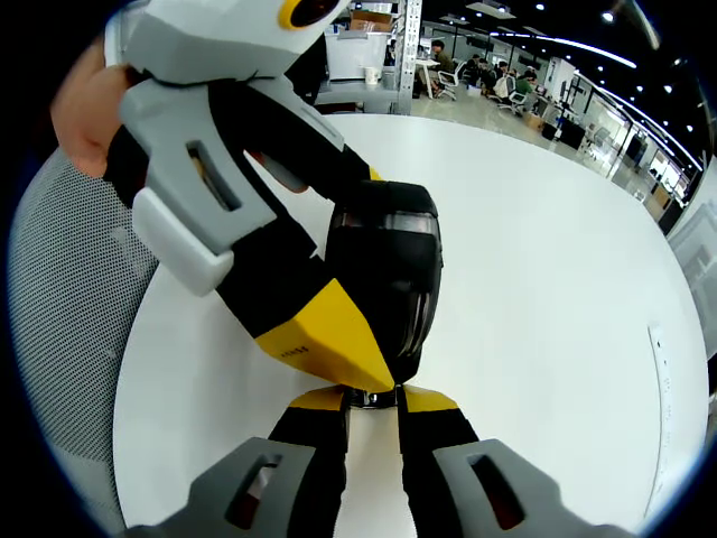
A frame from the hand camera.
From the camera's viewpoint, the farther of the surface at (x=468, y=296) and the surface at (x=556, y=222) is the surface at (x=556, y=222).
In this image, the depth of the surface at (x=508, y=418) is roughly 4.3 inches.
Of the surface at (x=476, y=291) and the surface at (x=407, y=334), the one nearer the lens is the surface at (x=407, y=334).
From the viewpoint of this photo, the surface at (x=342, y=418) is 3.0 inches away.
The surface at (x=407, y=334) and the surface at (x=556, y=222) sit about 10.4 inches from each other.
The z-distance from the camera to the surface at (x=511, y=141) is 14.0 inches.
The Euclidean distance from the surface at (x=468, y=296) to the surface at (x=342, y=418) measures 4.8 inches.
